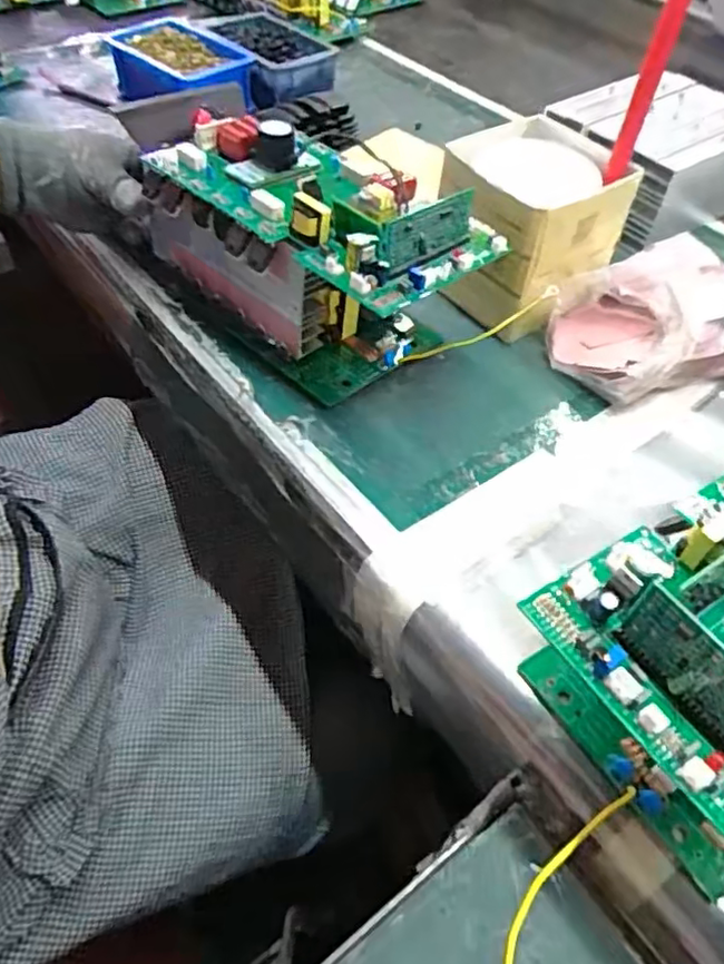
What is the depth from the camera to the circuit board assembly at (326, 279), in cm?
47.3
